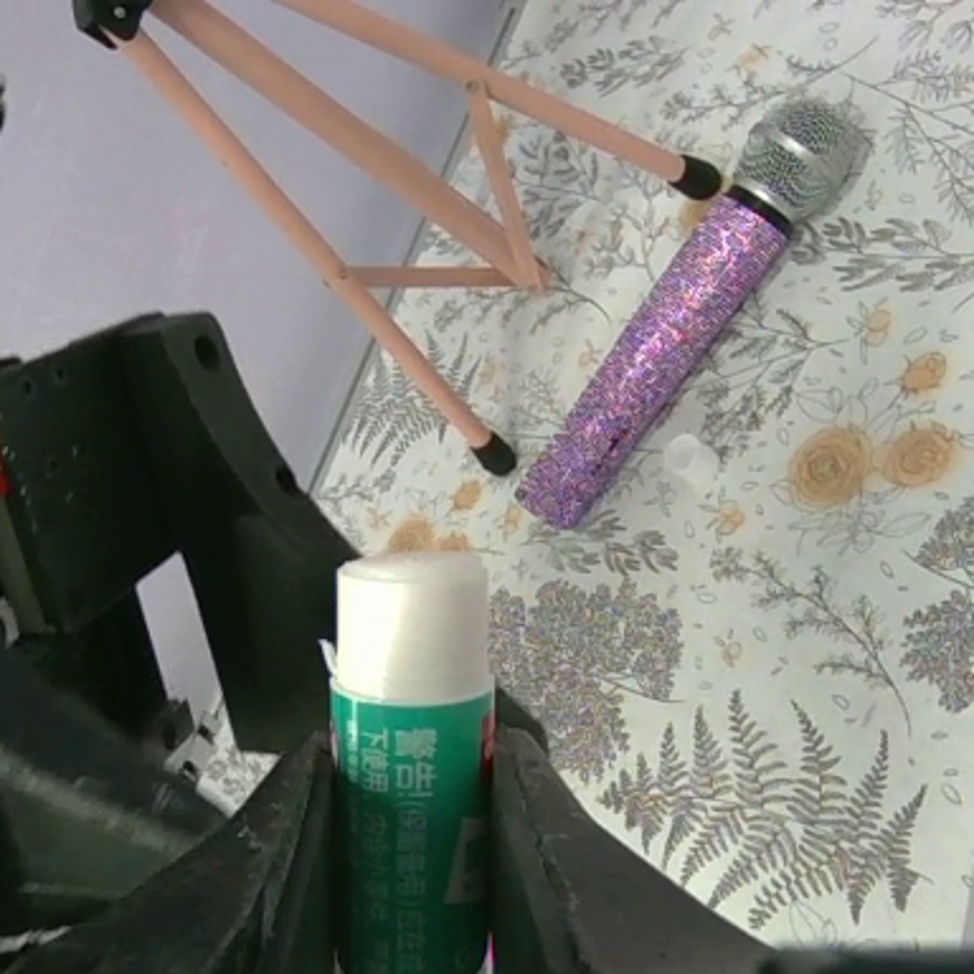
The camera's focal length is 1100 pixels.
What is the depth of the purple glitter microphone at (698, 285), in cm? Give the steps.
Actual size ≈ 23.8 cm
Edges: (527, 505), (837, 107)
Size in the image = √((837 − 527)² + (505 − 107)²) = 504 px
Distance from the camera = focal length × actual size / size in the image = 1100 × 23.8 / 504 = 51.9 cm
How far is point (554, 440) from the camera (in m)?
0.582
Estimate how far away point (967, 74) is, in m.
0.501
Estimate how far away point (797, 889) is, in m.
0.455
